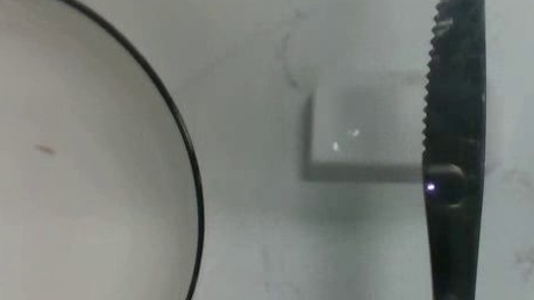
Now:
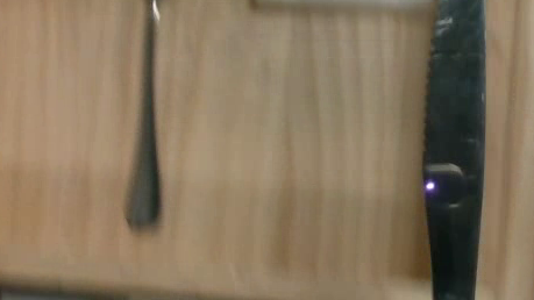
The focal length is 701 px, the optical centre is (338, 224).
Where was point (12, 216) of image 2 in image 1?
out of view
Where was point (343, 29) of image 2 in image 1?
out of view
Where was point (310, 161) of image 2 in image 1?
out of view
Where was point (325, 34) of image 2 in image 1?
out of view
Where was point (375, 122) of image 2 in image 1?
out of view
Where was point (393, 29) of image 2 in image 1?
out of view
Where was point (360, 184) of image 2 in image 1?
out of view
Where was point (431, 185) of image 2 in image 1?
moved
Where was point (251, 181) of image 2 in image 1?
out of view
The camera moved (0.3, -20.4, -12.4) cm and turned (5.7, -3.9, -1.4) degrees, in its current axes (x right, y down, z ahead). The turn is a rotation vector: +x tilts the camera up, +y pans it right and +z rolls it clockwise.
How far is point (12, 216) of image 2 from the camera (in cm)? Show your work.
Same point in image 1: out of view, so can't triangulate
Estimated depth ≈ 42.3 cm
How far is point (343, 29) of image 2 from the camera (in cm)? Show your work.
Same point in image 1: out of view, so can't triangulate
Estimated depth ≈ 41.3 cm
